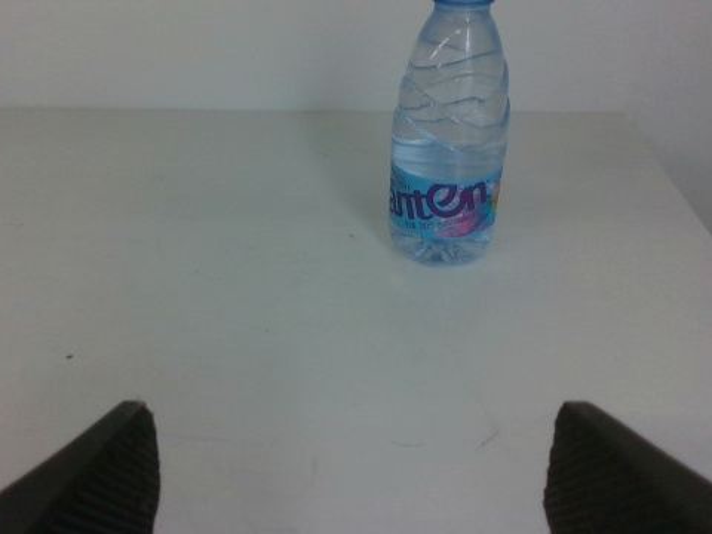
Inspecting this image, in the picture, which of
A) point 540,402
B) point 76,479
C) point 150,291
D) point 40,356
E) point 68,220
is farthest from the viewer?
point 68,220

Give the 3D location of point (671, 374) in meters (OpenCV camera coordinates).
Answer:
(0.152, 0.052, 0.336)

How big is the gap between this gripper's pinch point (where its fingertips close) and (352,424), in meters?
0.192

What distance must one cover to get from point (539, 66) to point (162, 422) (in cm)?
44.9

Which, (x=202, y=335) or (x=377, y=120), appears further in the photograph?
(x=377, y=120)

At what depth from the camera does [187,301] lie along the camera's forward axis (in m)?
0.381

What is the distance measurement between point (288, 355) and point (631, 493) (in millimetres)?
263

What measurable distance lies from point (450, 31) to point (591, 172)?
0.731 feet

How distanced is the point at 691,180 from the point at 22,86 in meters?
0.631

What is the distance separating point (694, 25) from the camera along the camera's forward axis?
567 millimetres

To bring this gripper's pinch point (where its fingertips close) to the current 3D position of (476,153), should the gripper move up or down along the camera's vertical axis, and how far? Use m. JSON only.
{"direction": "up", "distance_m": 0.093}

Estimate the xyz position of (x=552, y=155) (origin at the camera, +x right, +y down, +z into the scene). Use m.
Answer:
(0.155, -0.088, 0.540)

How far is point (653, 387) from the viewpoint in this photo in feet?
1.079

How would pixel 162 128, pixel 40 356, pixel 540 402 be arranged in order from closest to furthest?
pixel 540 402 < pixel 40 356 < pixel 162 128

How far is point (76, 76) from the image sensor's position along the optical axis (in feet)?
2.002

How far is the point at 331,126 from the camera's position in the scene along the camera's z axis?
0.587 m

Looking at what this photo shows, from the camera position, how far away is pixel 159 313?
0.372 meters

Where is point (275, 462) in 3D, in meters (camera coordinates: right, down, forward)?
(-0.035, 0.084, 0.289)

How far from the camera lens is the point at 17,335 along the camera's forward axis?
1.164 ft

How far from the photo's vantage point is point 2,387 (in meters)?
0.323

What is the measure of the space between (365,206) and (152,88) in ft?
0.891

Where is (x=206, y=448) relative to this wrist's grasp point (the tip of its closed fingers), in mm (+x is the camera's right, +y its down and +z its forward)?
(-66, 49, 175)

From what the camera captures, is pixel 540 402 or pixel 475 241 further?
pixel 475 241

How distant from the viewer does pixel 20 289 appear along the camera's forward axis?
388 millimetres

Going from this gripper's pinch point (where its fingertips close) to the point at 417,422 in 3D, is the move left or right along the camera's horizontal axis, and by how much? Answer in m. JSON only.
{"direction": "right", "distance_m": 0.028}

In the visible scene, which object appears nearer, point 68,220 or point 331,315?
point 331,315

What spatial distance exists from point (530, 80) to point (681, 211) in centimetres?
19.3
